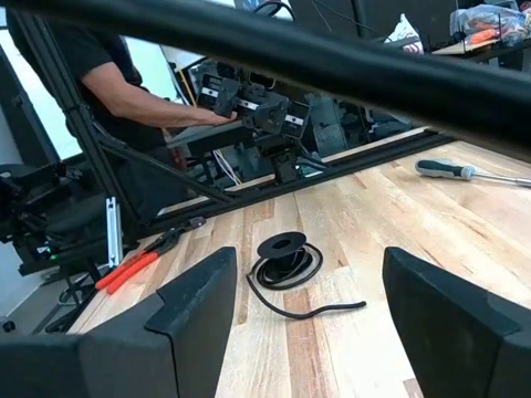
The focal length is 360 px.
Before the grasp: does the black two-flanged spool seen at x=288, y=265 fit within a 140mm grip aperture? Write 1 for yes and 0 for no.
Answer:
1
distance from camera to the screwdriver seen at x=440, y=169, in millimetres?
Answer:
582mm, roughly.
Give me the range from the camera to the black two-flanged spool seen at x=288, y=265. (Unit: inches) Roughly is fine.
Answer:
Maybe 18in.
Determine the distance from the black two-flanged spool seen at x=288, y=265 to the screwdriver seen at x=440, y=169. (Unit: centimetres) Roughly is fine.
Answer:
My estimate is 31cm.
